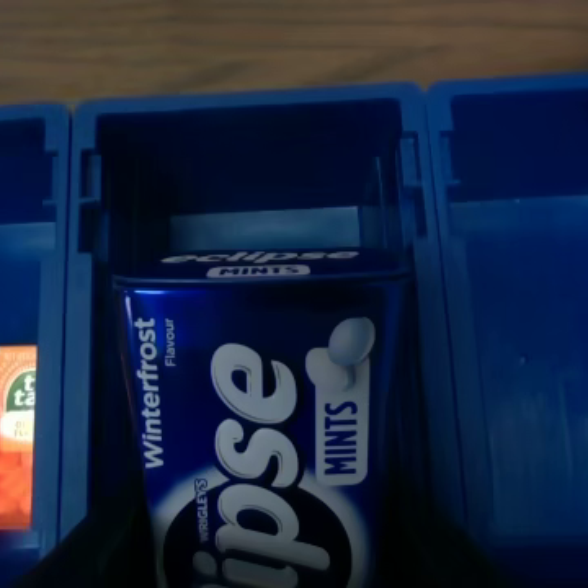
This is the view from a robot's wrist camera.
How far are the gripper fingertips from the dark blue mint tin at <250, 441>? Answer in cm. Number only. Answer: 3.7
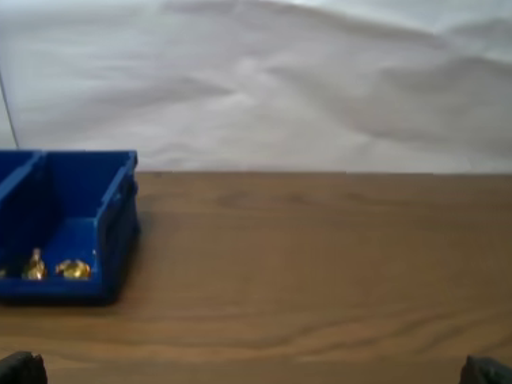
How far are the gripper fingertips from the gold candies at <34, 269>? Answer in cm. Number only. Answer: 36.6
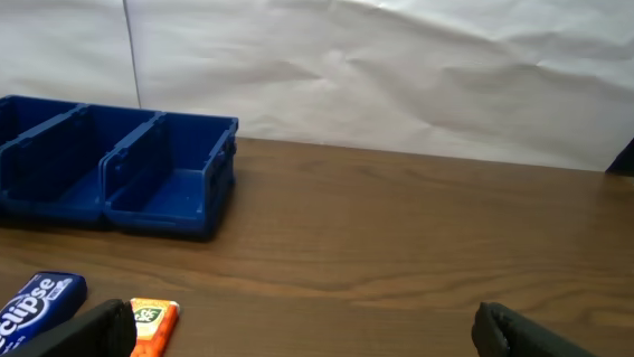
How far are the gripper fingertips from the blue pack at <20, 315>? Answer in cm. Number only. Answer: 25.4
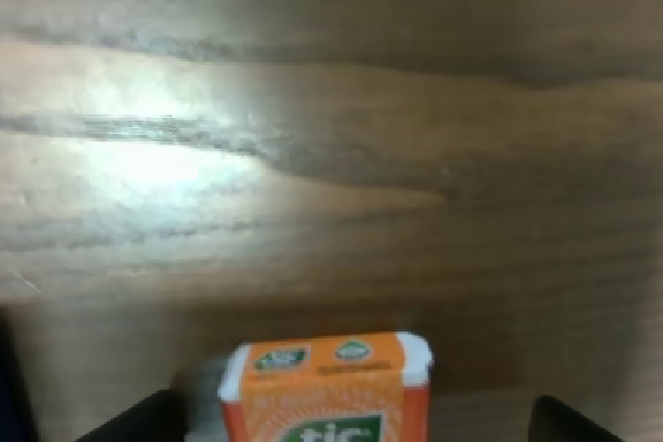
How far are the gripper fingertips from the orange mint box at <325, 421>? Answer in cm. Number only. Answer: 2.1
